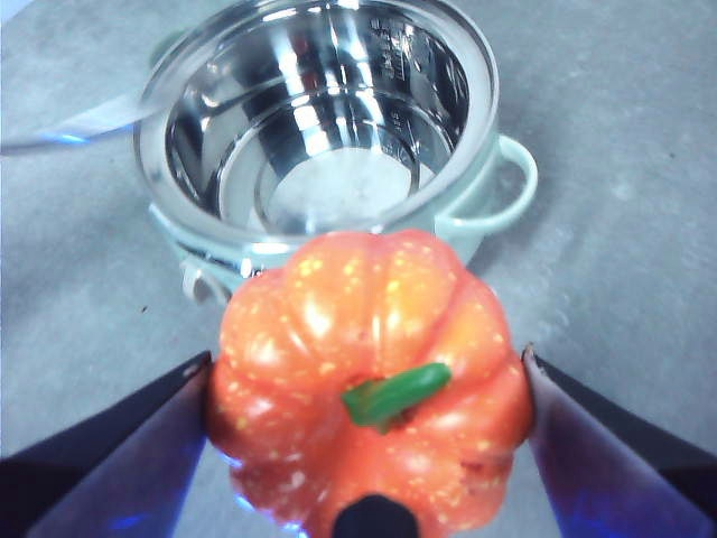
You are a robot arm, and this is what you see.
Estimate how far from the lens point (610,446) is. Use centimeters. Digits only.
7.8
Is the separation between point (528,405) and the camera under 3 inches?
no
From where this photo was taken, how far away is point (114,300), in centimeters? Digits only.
43.6
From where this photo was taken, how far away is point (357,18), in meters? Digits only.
0.383
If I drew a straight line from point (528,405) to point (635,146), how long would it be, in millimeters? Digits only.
409
